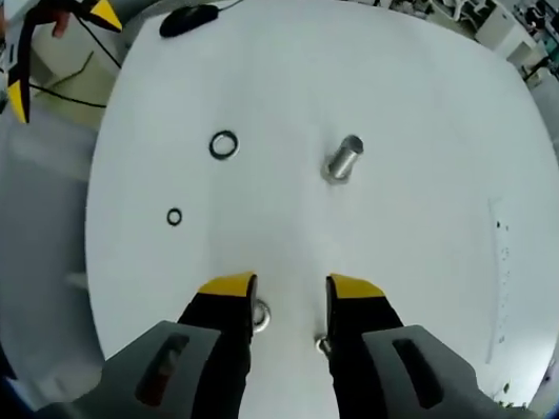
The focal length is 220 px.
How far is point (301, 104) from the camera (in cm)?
25.4
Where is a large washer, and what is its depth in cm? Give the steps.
Pixel: (223, 143)
Opposite edges: (208, 144), (238, 144)
Span in pixels = 238 − 208 = 30 px
Real span ≈ 3.3 cm
Depth = focal length × real span ÷ span in pixels = 220 × 3.3 ÷ 30 = 24.2 cm
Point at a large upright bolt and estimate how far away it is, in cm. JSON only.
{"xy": [342, 159], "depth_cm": 18.3}
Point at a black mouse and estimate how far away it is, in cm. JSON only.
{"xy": [187, 19], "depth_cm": 27.7}
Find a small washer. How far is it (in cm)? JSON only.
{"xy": [176, 218], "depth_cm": 20.9}
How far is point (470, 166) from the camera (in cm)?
24.4
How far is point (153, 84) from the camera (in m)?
0.26
